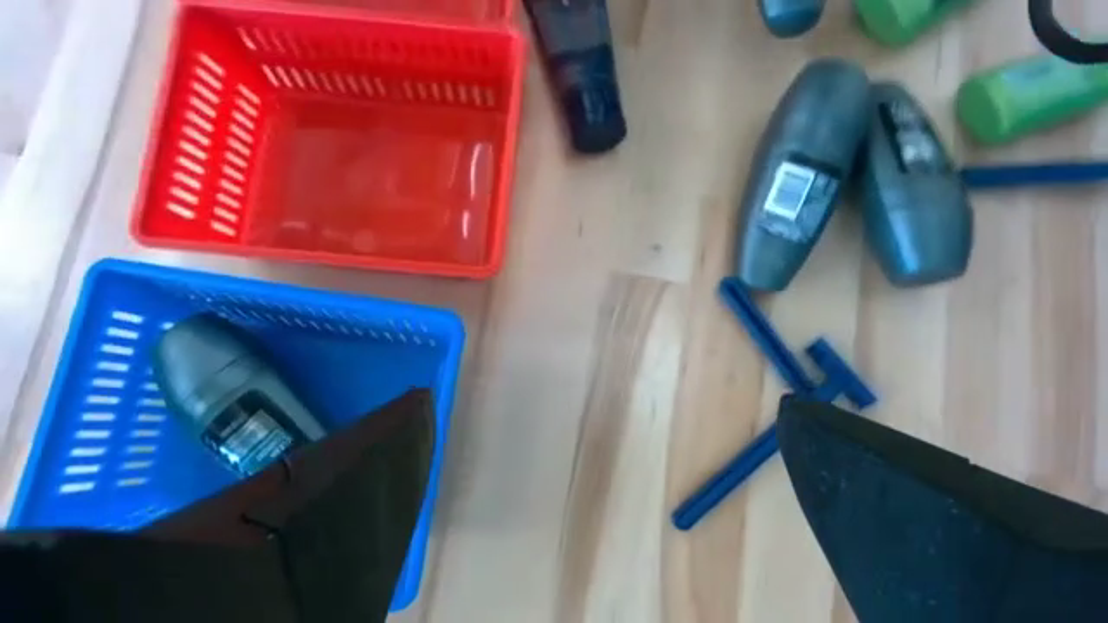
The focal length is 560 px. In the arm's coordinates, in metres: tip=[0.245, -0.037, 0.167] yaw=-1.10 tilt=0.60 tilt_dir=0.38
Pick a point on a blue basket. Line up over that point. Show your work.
Blue basket: pixel (104, 346)
Where the gripper would land: (558, 442)
Offset right in the image ≈ -0.192 m
Offset up in the image ≈ 0.036 m
Image right, in the arm's axes = (cos(yaw), sin(yaw)) = (cos(-1.10), sin(-1.10)) = (0.454, -0.891)
Image up, in the arm's axes = (-sin(yaw), cos(yaw)) = (0.891, 0.454)
Move = offset right * image right + offset up * image up = -0.192 * (0.454, -0.891) + 0.036 * (0.891, 0.454) = (-0.055, 0.187) m
Goal = tip + move = (0.245, -0.037) + (-0.055, 0.187) = (0.190, 0.150) m
Distance to move = sqrt((-0.055)^2 + 0.187^2) = 0.195 m
Lined up before moving (within 0.02 m)? 0.195 >= 0.02, so no
